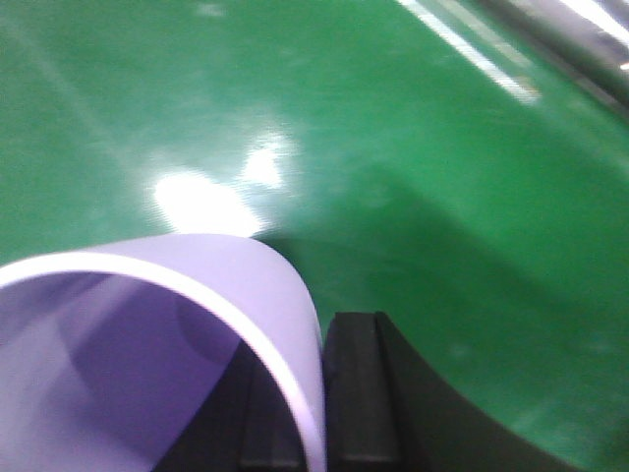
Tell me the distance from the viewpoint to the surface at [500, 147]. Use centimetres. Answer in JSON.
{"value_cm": 17.6}
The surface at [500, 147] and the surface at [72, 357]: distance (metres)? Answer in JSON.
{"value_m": 0.152}
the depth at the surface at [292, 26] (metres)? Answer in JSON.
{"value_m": 0.186}
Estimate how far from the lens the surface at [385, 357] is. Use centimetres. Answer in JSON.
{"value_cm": 9.5}
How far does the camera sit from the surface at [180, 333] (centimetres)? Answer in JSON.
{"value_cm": 17.8}
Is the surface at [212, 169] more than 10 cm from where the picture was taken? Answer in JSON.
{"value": true}
